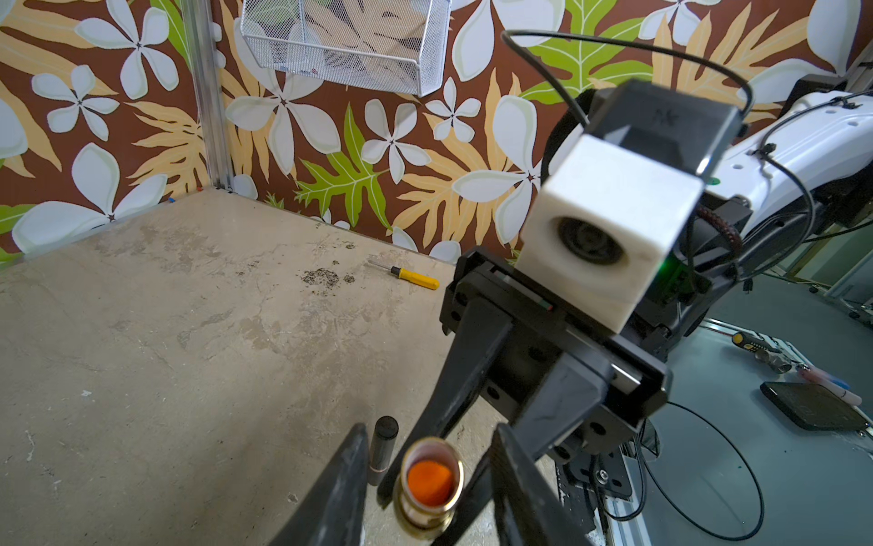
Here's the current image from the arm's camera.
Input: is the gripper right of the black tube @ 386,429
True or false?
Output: True
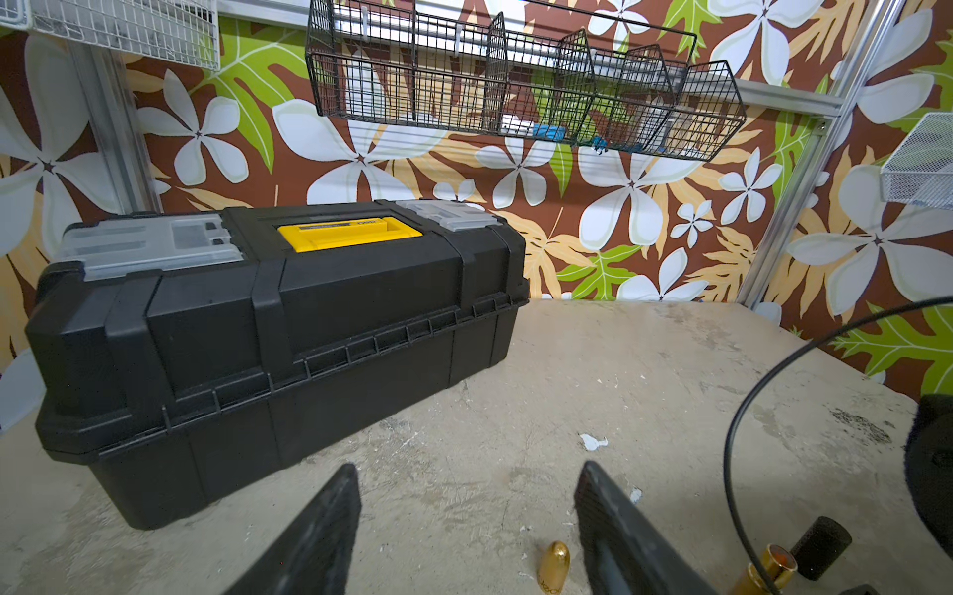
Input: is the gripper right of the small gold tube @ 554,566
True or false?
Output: False
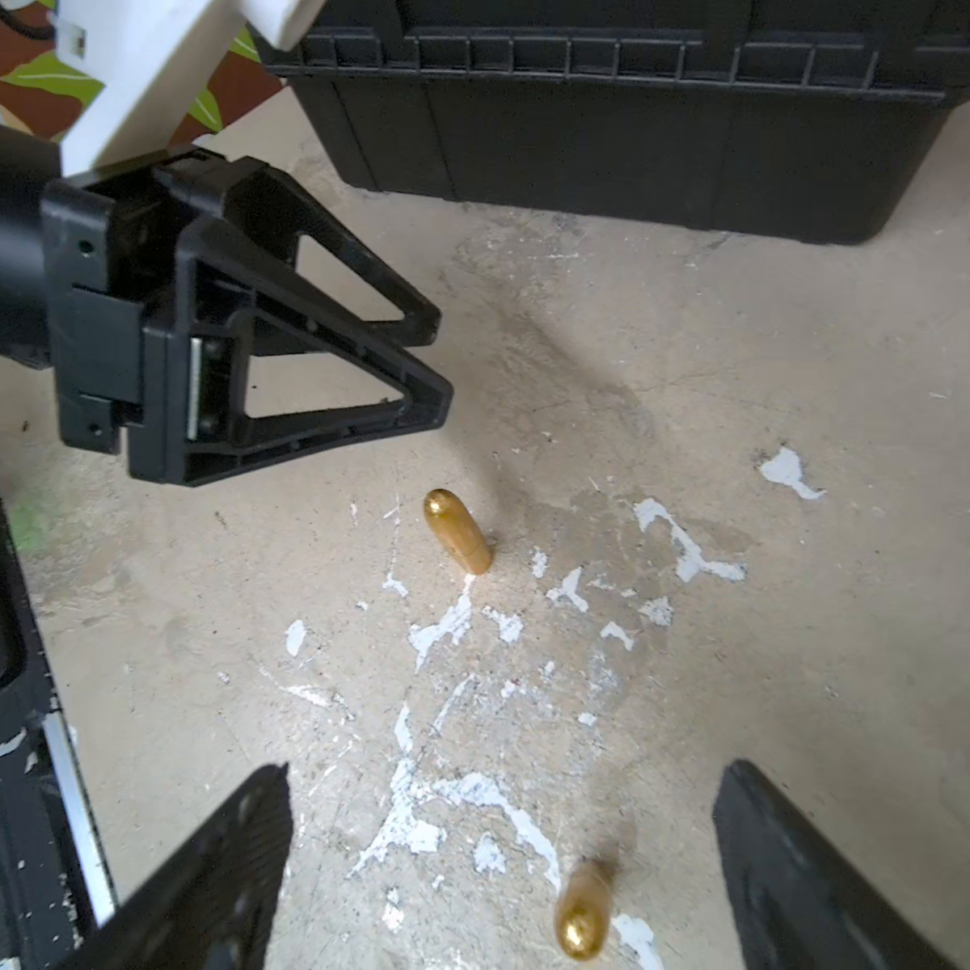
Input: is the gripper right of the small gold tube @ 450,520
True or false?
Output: True
